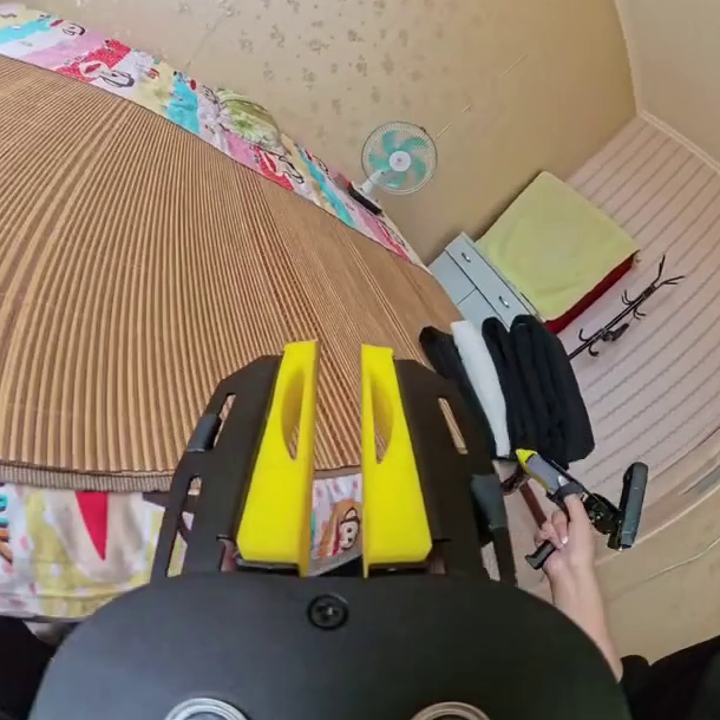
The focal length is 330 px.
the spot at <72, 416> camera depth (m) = 0.19
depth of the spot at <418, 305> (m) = 1.12
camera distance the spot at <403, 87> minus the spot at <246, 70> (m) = 0.36
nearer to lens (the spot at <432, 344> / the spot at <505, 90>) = spot at <432, 344>
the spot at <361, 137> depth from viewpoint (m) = 1.77
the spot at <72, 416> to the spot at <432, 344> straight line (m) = 0.80
